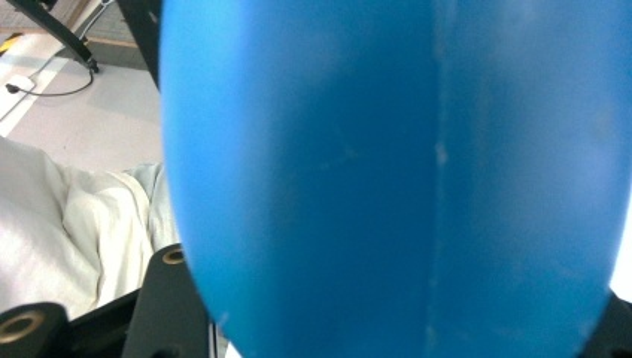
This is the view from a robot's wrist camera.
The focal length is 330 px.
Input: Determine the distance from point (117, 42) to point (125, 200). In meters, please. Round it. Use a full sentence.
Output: A string stretched from point (117, 42) to point (125, 200) would measure 1.35 m.
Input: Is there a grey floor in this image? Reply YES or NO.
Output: YES
